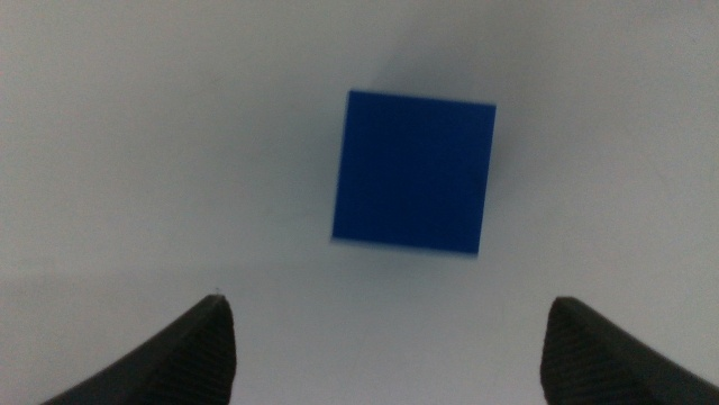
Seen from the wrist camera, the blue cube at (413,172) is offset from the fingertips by 0.012 m to the right.
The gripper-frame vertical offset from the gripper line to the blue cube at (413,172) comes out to 0.024 m up.
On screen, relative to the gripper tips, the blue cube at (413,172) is higher.
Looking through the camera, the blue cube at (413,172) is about 0.166 m away.
